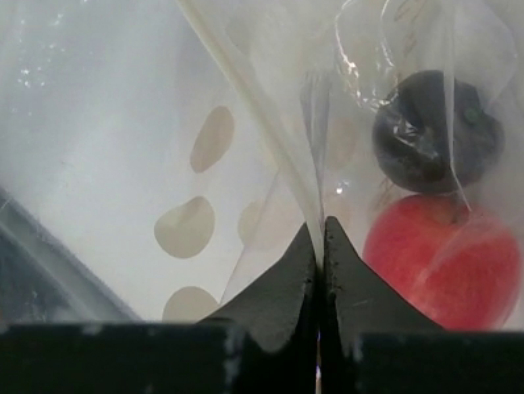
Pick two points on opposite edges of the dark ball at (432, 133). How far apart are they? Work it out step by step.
Real size ~ 8.7 cm
Endpoints: (392, 93), (478, 179)
Size in pixels = sqrt((478 - 392)**2 + (179 - 93)**2) = 122 px
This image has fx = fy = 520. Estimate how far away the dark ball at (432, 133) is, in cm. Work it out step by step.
Depth = focal length * real size / size in pixels = 520 * 8.7 / 122 = 37.1 cm
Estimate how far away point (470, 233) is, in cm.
35.4
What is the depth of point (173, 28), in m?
0.50
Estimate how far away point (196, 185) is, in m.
0.49
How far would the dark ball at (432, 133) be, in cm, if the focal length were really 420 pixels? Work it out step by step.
Depth = focal length * real size / size in pixels = 420 * 8.7 / 122 = 30.0 cm
